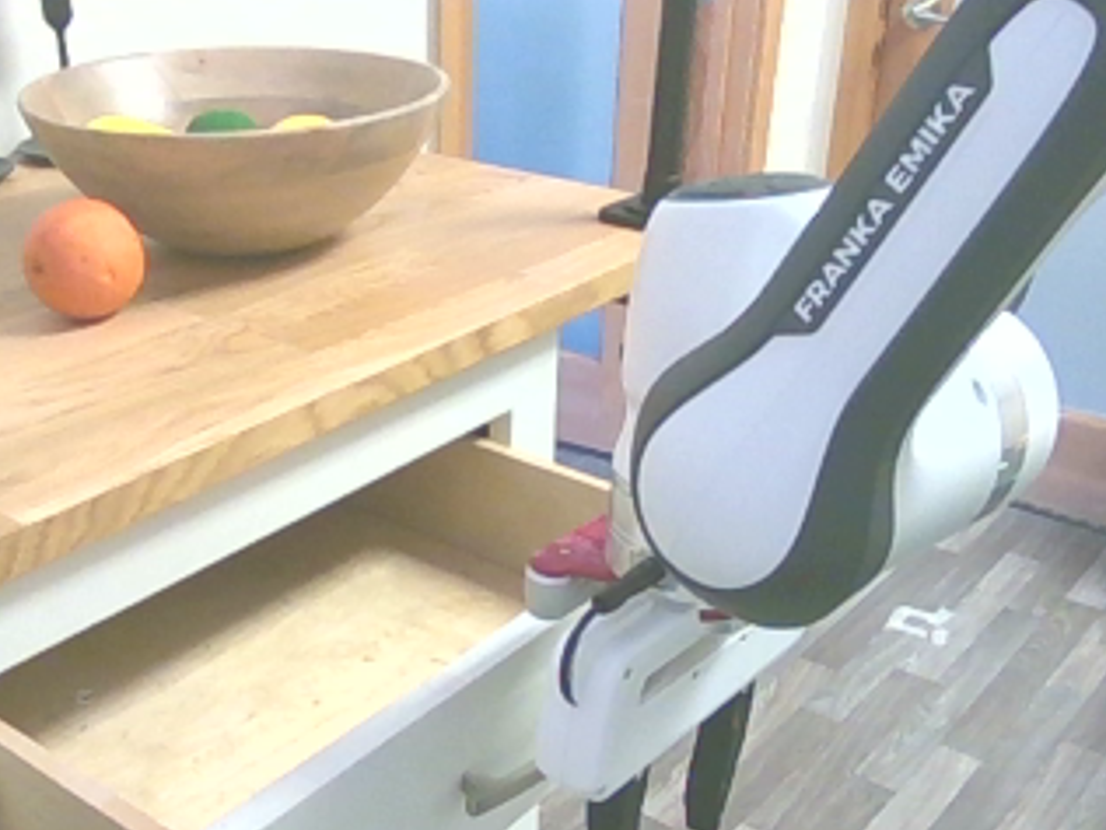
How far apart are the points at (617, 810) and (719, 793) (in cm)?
10.6
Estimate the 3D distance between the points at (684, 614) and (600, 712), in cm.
6.4
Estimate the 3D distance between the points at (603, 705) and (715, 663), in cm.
9.3
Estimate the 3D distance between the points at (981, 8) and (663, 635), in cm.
28.8
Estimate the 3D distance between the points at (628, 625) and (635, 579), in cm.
2.0
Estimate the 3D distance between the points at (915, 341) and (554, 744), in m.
0.25
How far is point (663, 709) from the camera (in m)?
0.61
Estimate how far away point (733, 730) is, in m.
0.70
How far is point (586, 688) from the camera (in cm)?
57.4
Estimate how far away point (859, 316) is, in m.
0.41
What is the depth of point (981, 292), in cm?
39.2
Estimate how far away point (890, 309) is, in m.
0.41
